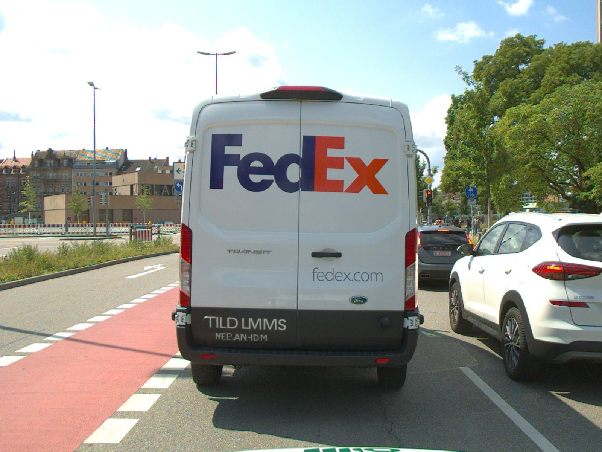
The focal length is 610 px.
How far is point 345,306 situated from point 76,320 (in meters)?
6.02

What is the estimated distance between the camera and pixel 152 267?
1928cm

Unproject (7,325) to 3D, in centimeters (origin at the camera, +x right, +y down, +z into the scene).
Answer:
(-424, 136, 892)

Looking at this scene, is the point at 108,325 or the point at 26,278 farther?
the point at 26,278

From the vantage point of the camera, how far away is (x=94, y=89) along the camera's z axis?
52643 millimetres

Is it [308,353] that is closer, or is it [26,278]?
[308,353]

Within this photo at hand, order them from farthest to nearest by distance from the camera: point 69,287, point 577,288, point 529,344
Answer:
point 69,287, point 529,344, point 577,288

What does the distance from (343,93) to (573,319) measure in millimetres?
2816

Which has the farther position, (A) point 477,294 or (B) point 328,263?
(A) point 477,294

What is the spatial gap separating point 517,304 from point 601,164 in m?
24.2

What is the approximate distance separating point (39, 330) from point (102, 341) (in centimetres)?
129

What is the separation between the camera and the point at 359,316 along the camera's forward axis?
4.67m

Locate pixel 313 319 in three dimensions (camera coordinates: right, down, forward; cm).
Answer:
(10, 69, 467)

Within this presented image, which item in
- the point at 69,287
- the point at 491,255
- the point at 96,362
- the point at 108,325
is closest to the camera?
the point at 96,362

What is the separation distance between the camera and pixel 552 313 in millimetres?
5465

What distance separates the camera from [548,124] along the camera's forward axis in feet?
97.1

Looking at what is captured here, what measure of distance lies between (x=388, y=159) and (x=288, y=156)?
800mm

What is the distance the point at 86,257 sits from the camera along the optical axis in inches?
732

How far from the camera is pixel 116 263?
20.0 m

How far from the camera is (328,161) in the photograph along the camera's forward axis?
15.8 feet

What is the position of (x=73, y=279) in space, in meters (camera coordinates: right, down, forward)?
(-5.70, 1.27, 15.42)

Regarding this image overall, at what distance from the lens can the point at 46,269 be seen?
16.1 meters

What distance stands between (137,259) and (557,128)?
940 inches
